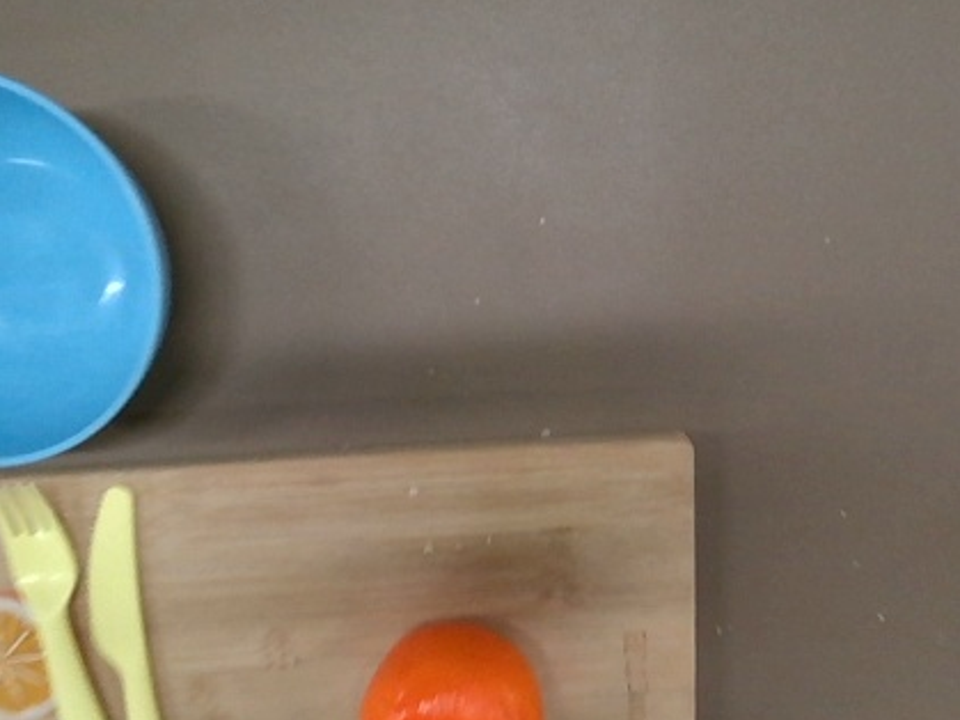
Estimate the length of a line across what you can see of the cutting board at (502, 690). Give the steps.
Real size ≈ 23.0 cm
Edges: (165, 713), (693, 678)
Size in pixels = √((693 - 165)² + (713 - 678)²) = 529 px
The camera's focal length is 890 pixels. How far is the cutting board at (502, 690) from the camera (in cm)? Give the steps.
Distance from the camera = focal length · real size / size in pixels = 890 · 23.0 / 529 = 38.7 cm
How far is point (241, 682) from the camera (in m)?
0.381
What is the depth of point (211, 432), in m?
0.368
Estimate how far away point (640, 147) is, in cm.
34.8
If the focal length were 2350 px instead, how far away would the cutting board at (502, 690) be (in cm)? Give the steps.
Distance from the camera = focal length · real size / size in pixels = 2350 · 23.0 / 529 = 102.2 cm
